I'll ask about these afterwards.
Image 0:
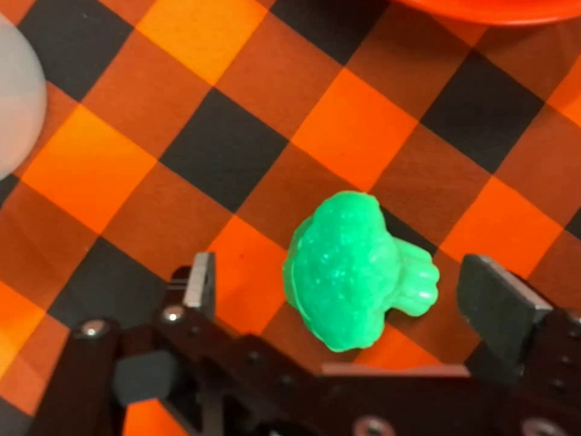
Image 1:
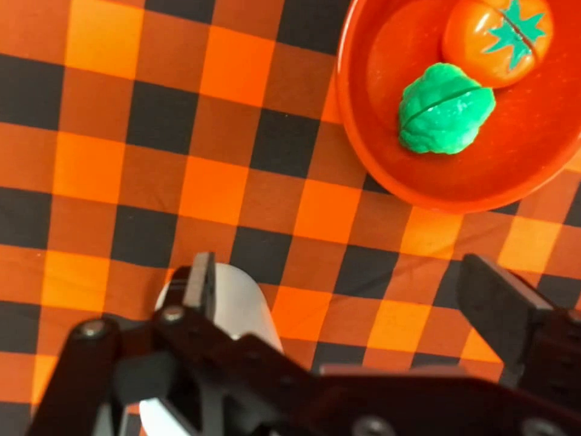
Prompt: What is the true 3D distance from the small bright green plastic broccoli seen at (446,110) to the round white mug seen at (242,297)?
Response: 162 mm

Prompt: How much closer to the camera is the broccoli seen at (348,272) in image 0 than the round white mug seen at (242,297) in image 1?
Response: 121 mm

